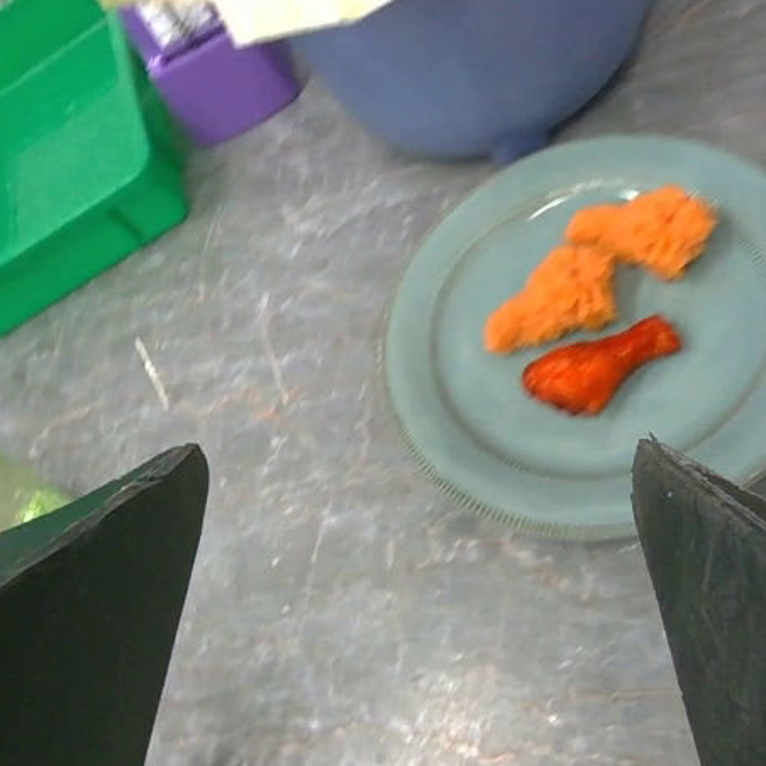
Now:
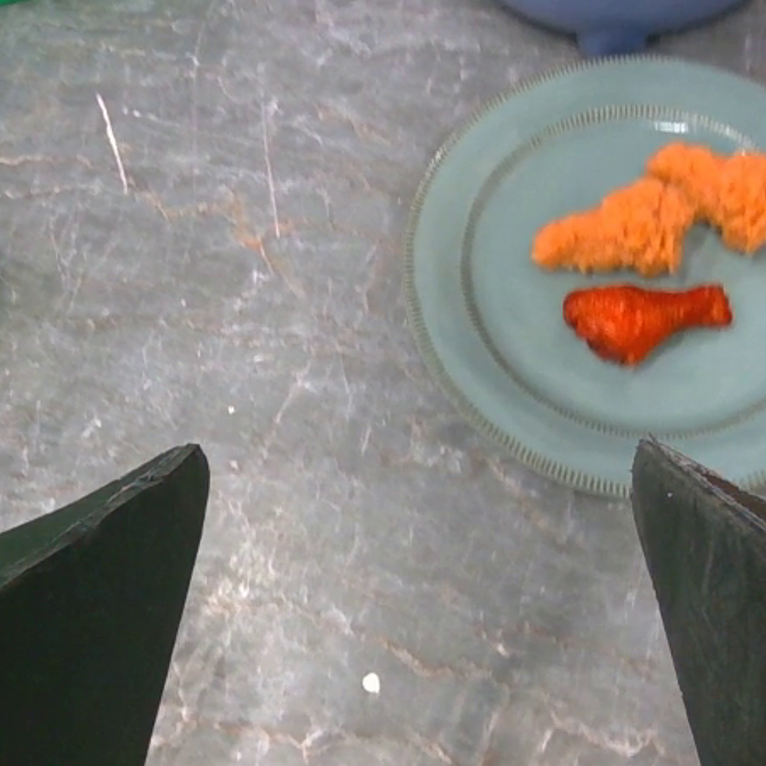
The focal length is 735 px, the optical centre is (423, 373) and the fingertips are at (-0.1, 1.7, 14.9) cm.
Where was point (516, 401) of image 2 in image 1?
[506, 478]
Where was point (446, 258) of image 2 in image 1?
[417, 373]
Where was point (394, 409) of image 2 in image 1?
[408, 519]
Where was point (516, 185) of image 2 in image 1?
[462, 293]
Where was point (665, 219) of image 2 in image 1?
[584, 275]
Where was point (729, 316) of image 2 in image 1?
[676, 338]
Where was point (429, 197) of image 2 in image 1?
[391, 326]
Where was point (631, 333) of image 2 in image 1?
[581, 383]
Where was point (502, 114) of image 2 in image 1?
[437, 238]
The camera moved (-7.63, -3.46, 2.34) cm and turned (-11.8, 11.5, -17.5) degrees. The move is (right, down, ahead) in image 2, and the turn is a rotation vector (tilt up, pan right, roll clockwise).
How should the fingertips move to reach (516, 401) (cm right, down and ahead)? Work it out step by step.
Same point in image 1: (506, 478)
Lens distortion: small
Corrected for the turn = (506, 478) rotated by (11.8, -11.5, 17.5) degrees = (347, 325)
Disparity in x = 347 - 516 = -169 px
Pixels from centre = 347 - 423 = -76 px
Depth = (focal length * move right - pixels from centre * move ahead) / disparity = (735 * (-7.63) - (-76) * 2.34) / (-169) = (-5608.05 - (-177.84)) / (-169) = -5430.21 / (-169) = 32.1 cm
Right of the camera = (x - centre x) * depth / focal length = (516 - 423) * 32.1 / 735 = 4.1 cm
Down from the camera = (y - centre y) * depth / focal length = (401 - 373) * 32.1 / 735 = 1.2 cm
From the fingertips = (right, down, depth) - fingertips = (4.1, 1.2, 32.1) - (-0.1, 1.7, 14.9) = (4.2, -0.5, 17.2) cm
Would the fingertips close on that exact spot? no
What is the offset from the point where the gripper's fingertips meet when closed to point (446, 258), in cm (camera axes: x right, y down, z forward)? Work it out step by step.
Same point in image 1: (417, 373)
Lens distortion: small
Corrected for the turn = (417, 373) rotated by (11.8, -11.5, 17.5) degrees = (291, 195)
Disparity in x = 291 - 446 = -155 px
Pixels from centre = 291 - 423 = -132 px
Depth = (focal length * move right - pixels from centre * move ahead) / disparity = (735 * (-7.63) - (-132) * 2.34) / (-155) = (-5608.05 - (-308.88)) / (-155) = -5299.17 / (-155) = 34.2 cm
Right of the camera = (x - centre x) * depth / focal length = (446 - 423) * 34.2 / 735 = 1.1 cm
Down from the camera = (y - centre y) * depth / focal length = (258 - 373) * 34.2 / 735 = -5.4 cm
From the fingertips = (right, down, depth) - fingertips = (1.1, -5.4, 34.2) - (-0.1, 1.7, 14.9) = (1.2, -7.1, 19.3) cm
Would the fingertips close on that exact spot? no
